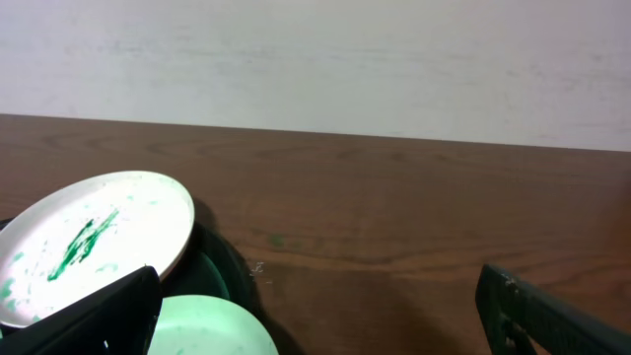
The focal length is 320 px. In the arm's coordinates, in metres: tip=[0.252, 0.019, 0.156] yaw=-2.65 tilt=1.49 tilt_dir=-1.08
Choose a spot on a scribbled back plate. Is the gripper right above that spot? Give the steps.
Scribbled back plate: pixel (108, 227)
Spot straight below the gripper: below the picture
Error right in the picture: about -0.216 m
Error up in the picture: about 0.197 m
Picture right, in the arm's axes = (cos(yaw), sin(yaw)) = (cos(-2.65), sin(-2.65)) = (-0.882, -0.472)
Picture up, in the arm's axes = (-sin(yaw), cos(yaw)) = (0.472, -0.882)
Move = error right * picture right + error up * picture up = -0.216 * (-0.882, -0.472) + 0.197 * (0.472, -0.882) = (0.283, -0.072) m
New position = tip + move = (0.252, 0.019) + (0.283, -0.072) = (0.535, -0.053) m
Distance to move = sqrt(0.283^2 + (-0.072)^2) = 0.292 m
Lined up (within 0.02 m)? 0.292 >= 0.02, so no
